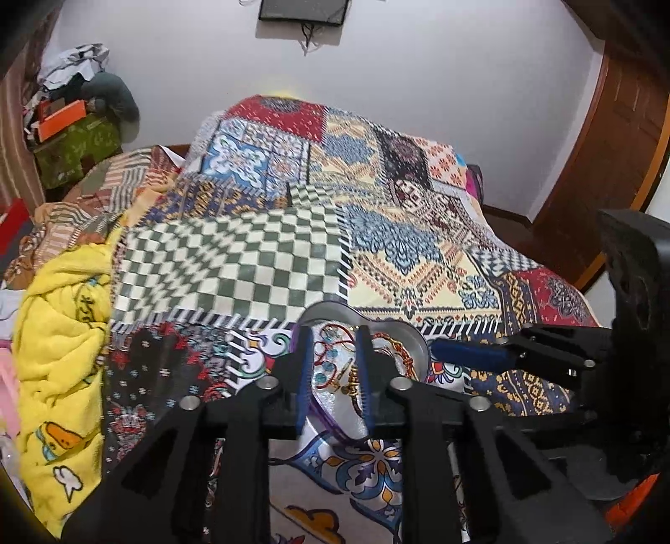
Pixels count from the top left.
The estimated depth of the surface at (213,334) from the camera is 17.2 centimetres.
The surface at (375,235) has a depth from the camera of 26.0 centimetres.
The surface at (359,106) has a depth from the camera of 114.5 centimetres.
